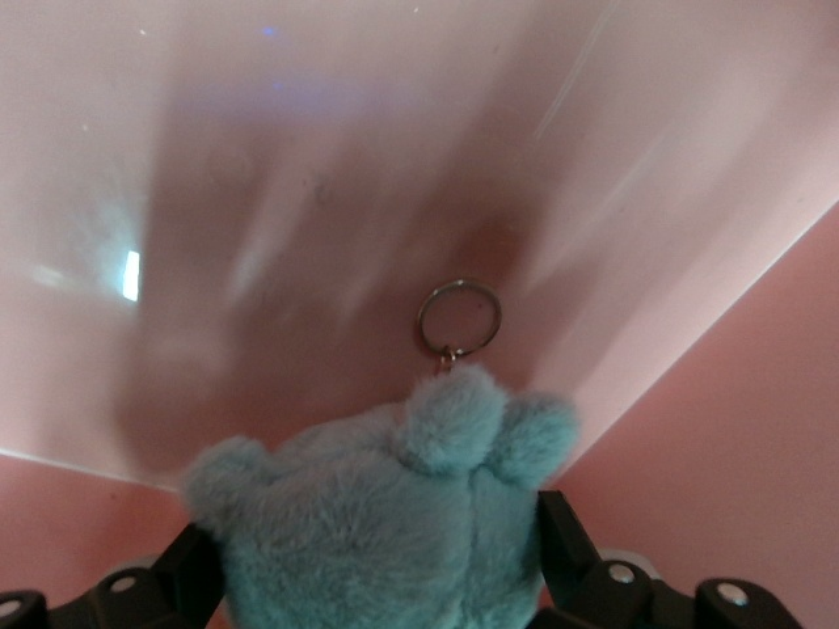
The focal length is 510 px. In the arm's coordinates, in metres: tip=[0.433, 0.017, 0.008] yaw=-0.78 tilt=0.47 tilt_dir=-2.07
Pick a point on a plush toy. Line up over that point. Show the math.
Plush toy: pixel (388, 518)
Spot straight below the gripper: (385, 468)
Error right in the picture ~ -0.002 m
Error up in the picture ~ 0.032 m (measured parallel to the ground, though from here the point appears below the landing spot)
Picture right, in the arm's axes = (cos(yaw), sin(yaw)) = (cos(-0.78), sin(-0.78)) = (0.711, -0.703)
Picture up, in the arm's axes = (-sin(yaw), cos(yaw)) = (0.703, 0.711)
Move = error right * picture right + error up * picture up = -0.002 * (0.711, -0.703) + 0.032 * (0.703, 0.711) = (0.021, 0.024) m
New position = tip + move = (0.433, 0.017) + (0.021, 0.024) = (0.454, 0.041) m
Length of the move = sqrt(0.021**2 + 0.024**2) = 0.032 m
Already lined up (within 0.02 m)? 0.032 >= 0.02, so no
